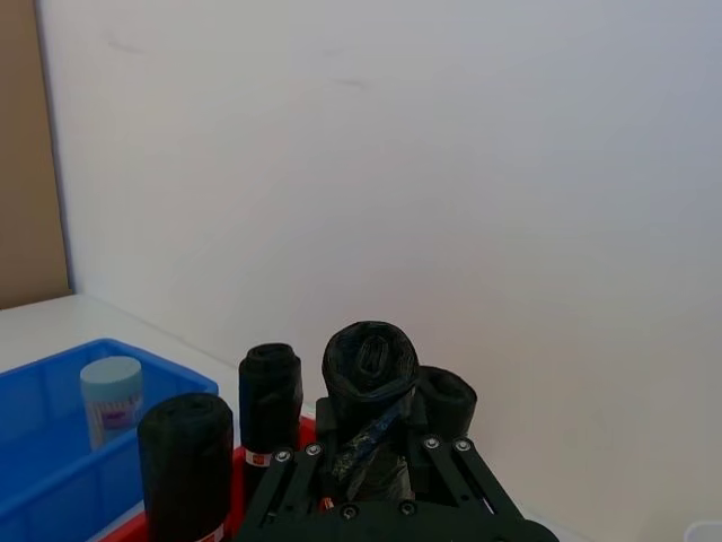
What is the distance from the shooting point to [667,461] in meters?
0.312

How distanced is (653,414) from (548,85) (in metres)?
0.243

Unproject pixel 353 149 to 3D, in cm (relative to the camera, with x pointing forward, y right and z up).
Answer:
(41.4, -0.6, 11.4)

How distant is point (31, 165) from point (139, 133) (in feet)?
0.805

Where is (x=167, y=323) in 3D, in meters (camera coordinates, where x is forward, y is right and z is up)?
(0.664, -0.288, -0.078)

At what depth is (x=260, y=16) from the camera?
441mm

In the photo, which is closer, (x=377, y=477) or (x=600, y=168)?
(x=377, y=477)

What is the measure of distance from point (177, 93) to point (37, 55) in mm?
315

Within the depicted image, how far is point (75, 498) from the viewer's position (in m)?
0.312

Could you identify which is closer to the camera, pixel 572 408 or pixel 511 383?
pixel 572 408

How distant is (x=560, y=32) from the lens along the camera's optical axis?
0.297 meters

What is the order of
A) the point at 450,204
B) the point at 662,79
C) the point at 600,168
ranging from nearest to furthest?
the point at 662,79 → the point at 600,168 → the point at 450,204

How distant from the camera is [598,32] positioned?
284 mm

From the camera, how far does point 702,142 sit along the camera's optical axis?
0.869 ft

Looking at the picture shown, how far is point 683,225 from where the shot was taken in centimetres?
27.9

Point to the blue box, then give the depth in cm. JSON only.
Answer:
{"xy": [44, 463], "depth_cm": 40.1}

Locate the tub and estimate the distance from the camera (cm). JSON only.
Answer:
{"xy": [109, 395], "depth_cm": 38.8}

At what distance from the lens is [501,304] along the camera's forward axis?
1.186 feet

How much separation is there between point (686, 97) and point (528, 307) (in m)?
0.170
